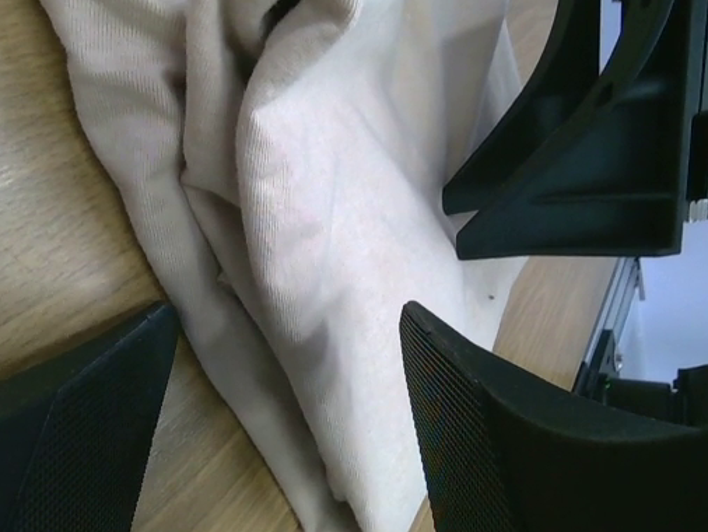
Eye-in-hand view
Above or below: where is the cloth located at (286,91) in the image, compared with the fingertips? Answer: above
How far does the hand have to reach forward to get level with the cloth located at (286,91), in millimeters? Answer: 21mm
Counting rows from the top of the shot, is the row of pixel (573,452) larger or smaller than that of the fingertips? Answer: larger
